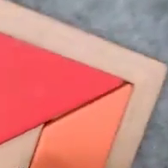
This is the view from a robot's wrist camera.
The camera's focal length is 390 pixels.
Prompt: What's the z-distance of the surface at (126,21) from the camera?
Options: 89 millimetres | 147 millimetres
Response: 147 millimetres

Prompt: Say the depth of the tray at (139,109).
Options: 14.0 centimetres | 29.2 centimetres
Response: 14.0 centimetres

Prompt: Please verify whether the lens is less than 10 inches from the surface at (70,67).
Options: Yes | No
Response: Yes

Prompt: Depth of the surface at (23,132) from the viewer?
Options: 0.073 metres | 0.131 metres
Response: 0.131 metres

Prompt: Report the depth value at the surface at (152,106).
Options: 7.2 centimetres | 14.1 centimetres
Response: 14.1 centimetres

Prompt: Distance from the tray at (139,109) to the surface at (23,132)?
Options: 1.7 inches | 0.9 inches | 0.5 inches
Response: 1.7 inches

